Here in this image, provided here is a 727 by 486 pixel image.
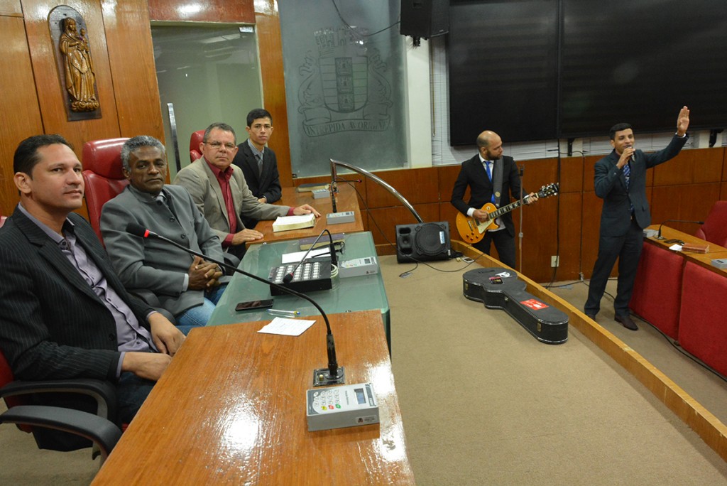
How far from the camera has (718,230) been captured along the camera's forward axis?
3.80m

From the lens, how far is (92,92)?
3.66 meters

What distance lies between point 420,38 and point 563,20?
134 cm

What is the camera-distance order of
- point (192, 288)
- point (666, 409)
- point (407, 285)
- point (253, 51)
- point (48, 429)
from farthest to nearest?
point (253, 51)
point (407, 285)
point (192, 288)
point (666, 409)
point (48, 429)

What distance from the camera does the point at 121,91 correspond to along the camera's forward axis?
12.6 ft

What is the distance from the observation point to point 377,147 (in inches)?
200

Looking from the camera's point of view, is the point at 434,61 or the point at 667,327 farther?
the point at 434,61

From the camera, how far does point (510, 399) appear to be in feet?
6.58

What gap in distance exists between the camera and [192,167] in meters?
3.00

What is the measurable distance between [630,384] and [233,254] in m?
2.18

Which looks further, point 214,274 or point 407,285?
point 407,285

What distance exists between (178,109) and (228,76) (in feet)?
1.81

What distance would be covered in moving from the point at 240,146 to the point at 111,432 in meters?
2.93

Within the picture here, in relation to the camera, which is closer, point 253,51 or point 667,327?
point 667,327

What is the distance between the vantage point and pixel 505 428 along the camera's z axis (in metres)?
1.83

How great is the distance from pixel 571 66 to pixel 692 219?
2.04m

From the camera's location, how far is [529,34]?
4.80 meters

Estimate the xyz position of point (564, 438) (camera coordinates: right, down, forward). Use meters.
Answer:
(0.68, 0.66, 1.76)

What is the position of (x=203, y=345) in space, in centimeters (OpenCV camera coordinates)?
(-45, 29, 145)

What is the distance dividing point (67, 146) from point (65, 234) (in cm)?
30

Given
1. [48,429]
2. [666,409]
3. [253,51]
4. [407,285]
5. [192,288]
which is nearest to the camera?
[48,429]

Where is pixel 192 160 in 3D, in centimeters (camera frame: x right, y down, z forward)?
(-126, -61, 383)

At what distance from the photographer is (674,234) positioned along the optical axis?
12.2 feet
